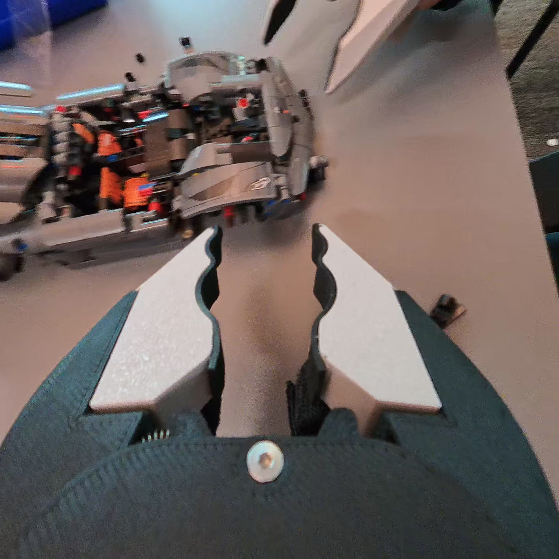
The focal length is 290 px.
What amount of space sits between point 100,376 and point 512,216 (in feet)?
0.741

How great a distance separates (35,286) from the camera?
0.702 ft

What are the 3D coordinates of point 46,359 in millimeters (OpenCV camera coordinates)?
(-162, 55, 200)

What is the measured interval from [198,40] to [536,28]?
1003mm

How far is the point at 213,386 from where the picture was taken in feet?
0.247

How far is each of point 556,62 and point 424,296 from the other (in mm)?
1580

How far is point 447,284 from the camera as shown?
0.590 ft

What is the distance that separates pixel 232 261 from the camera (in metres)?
0.199

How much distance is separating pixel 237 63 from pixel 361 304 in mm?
191

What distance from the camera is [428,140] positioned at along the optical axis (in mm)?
201

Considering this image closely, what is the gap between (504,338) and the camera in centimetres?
17.0

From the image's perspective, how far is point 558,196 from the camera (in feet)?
1.026

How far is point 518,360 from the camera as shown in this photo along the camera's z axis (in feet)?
0.548

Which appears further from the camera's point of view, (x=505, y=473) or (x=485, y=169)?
(x=485, y=169)

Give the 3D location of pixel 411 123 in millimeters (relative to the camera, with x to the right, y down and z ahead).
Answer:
(94, -113, 206)

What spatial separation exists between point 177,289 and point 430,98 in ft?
0.749

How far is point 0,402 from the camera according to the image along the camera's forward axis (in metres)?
0.197

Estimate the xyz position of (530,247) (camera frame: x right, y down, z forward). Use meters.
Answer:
(0.147, -0.020, 0.179)

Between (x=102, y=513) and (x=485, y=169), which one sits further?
(x=485, y=169)

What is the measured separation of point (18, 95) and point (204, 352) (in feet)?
0.757
